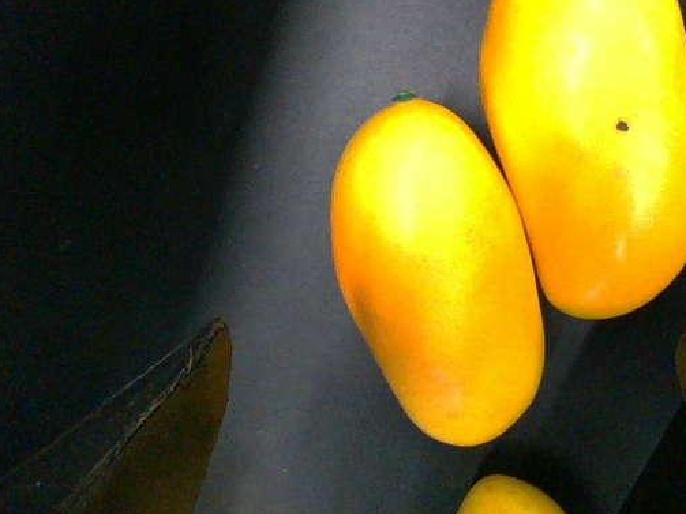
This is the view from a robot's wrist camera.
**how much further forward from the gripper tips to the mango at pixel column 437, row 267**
4 centimeters

